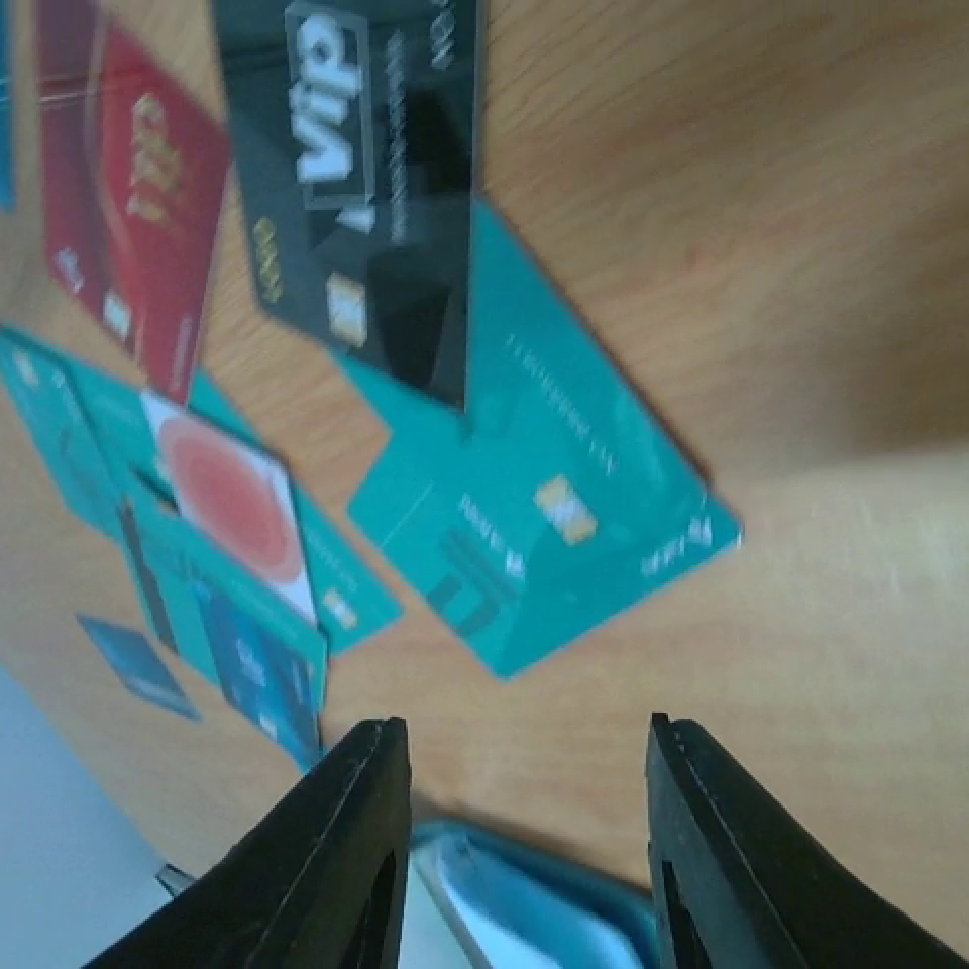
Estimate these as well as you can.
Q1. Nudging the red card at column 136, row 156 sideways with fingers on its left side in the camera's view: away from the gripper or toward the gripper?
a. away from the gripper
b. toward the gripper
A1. b.

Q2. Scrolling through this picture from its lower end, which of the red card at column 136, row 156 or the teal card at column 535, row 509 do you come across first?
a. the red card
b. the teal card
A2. b.

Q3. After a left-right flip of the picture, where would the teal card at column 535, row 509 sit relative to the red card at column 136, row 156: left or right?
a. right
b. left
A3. b.

